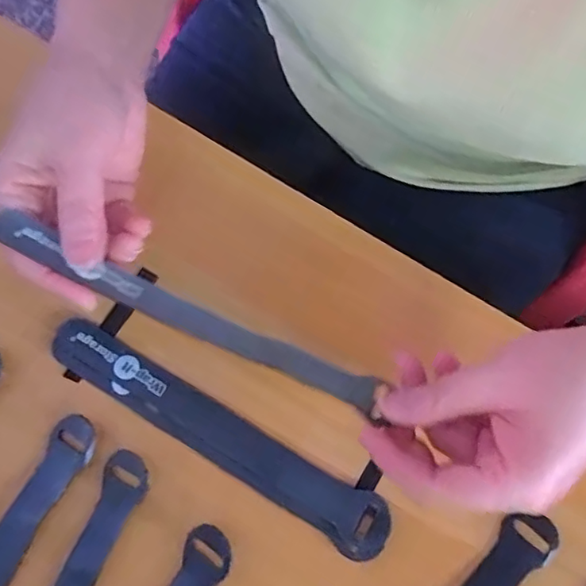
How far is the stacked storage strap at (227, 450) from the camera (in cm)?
29.5
